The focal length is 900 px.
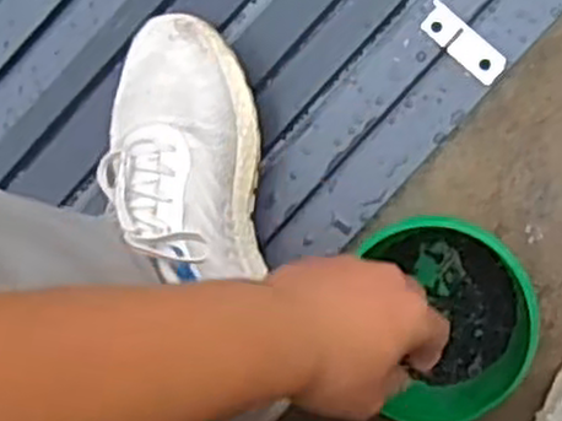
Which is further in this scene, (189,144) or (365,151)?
(365,151)

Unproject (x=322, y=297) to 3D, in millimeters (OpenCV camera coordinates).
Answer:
(20, 40, 426)

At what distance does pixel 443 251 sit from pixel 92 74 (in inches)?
11.64

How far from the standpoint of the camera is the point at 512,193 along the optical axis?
0.664 m

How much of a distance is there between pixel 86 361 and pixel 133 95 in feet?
1.046

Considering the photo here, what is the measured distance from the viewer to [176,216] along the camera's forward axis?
0.568 m

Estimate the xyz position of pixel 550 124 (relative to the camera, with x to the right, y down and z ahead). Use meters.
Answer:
(0.198, -0.063, 0.647)

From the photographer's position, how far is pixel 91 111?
27.05 inches

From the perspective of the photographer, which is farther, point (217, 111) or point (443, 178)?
point (443, 178)

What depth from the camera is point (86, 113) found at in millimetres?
689

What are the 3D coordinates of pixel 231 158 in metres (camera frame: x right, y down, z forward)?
(-0.032, -0.034, 0.603)

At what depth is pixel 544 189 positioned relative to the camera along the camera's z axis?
65.5cm

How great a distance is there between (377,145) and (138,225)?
18.4 centimetres

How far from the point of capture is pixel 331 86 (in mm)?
642

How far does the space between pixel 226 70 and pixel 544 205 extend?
0.831 feet

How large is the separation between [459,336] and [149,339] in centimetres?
36.7

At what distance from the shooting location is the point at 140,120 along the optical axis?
2.019 ft

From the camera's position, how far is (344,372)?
44.0 centimetres

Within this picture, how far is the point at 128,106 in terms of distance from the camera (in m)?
0.622

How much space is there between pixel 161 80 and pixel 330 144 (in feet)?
0.427
